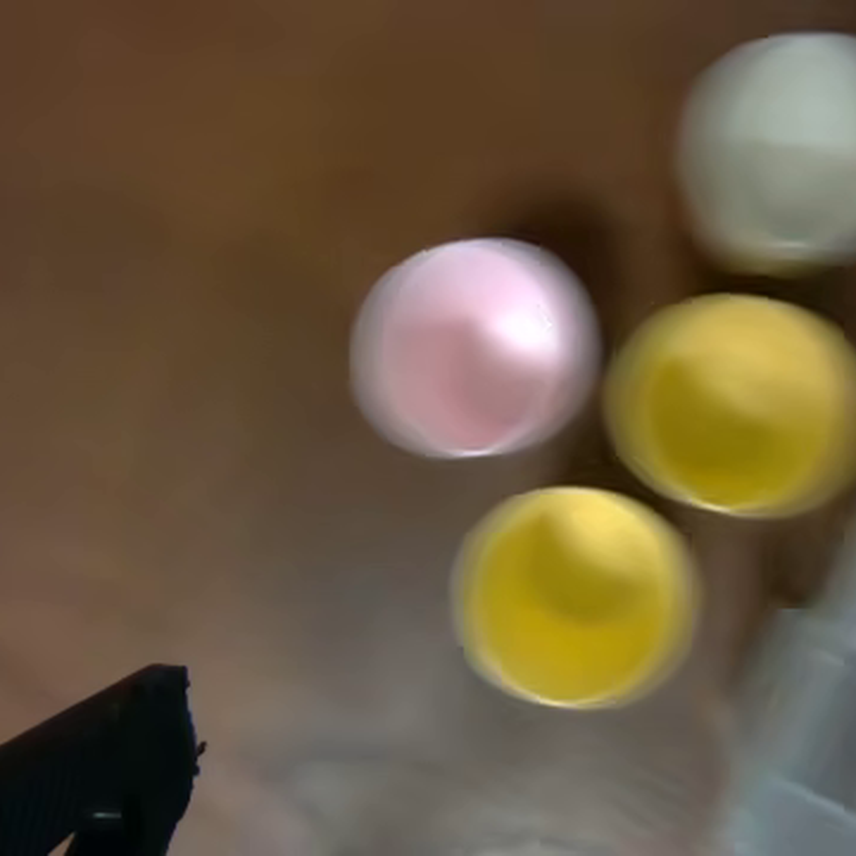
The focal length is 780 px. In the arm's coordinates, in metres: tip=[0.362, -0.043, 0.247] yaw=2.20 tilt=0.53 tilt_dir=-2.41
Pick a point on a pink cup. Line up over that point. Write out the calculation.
Pink cup: pixel (474, 357)
Spot straight below the gripper: (573, 554)
Gap right in the picture ≈ -0.037 m
Gap up in the picture ≈ 0.074 m
Picture right, in the arm's axes = (cos(yaw), sin(yaw)) = (cos(2.20), sin(2.20)) = (-0.589, 0.808)
Picture up, in the arm's axes = (-sin(yaw), cos(yaw)) = (-0.808, -0.589)
Move = gap right · picture right + gap up · picture up = -0.037 · (-0.589, 0.808) + 0.074 · (-0.808, -0.589) = (-0.038, -0.073) m
New position = tip + move = (0.362, -0.043) + (-0.038, -0.073) = (0.324, -0.116) m
Distance to move = √((-0.038)² + (-0.073)²) = 0.082 m
Lined up to begin with (within 0.02 m)? 0.082 ≥ 0.02, so no
